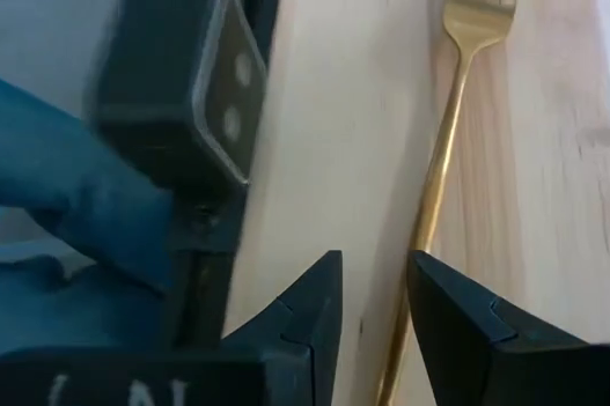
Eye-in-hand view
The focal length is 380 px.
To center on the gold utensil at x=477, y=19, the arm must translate right.
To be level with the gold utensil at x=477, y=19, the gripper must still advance 65 mm.
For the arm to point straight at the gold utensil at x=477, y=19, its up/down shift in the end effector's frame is 72 mm up.
